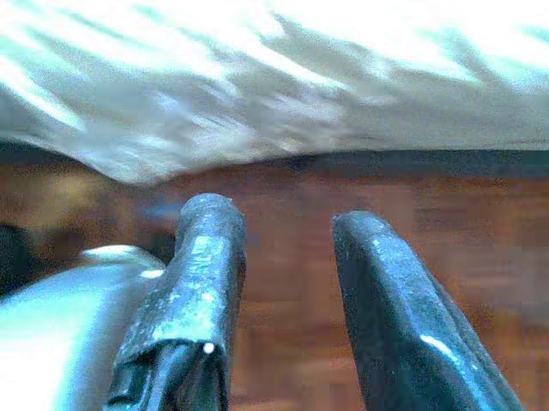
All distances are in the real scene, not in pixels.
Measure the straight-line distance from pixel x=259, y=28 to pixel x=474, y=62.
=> I'd say 21.6 cm.
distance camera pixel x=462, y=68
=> Estimated at 33.6 cm.
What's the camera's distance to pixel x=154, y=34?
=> 27.0 cm or so.
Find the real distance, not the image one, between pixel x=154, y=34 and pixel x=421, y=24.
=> Around 22.4 cm.
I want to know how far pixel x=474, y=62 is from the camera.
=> Close to 33.1 cm.
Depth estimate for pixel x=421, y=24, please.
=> Close to 29.2 cm.
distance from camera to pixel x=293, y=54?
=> 29.4 cm or so.
